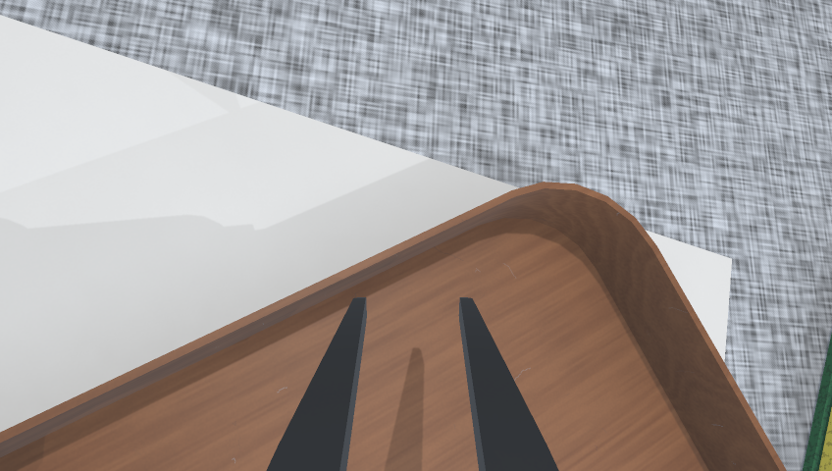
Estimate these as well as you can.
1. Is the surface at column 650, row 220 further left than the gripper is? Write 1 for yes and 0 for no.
0
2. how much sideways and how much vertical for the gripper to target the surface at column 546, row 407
Right by 5 cm, then down by 6 cm.
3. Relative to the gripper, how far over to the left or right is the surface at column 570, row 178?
Right by 6 cm.
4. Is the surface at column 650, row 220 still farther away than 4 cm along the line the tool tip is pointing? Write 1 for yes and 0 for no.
1
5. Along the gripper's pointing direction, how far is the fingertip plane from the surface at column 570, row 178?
9 cm.
